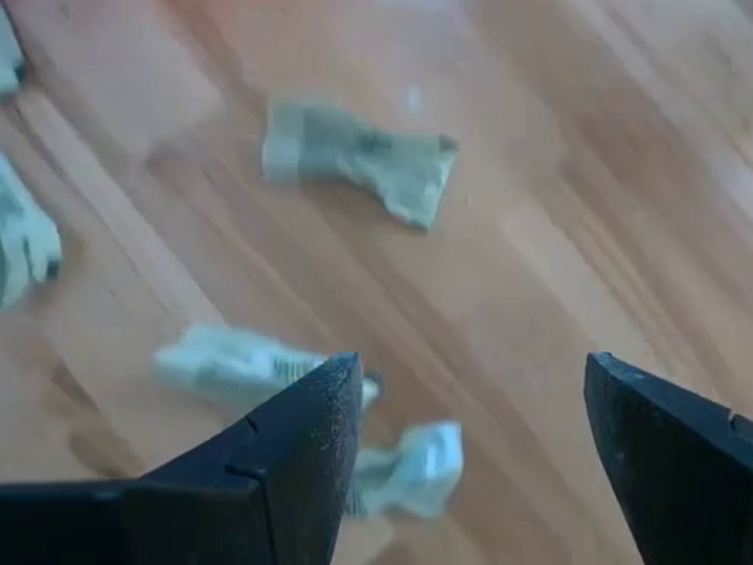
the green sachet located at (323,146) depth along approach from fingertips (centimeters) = 7.1
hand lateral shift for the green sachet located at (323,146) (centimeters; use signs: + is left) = 4.5
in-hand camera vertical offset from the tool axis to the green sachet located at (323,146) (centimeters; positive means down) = -4.0
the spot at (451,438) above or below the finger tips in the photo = below
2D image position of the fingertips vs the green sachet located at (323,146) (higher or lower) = lower
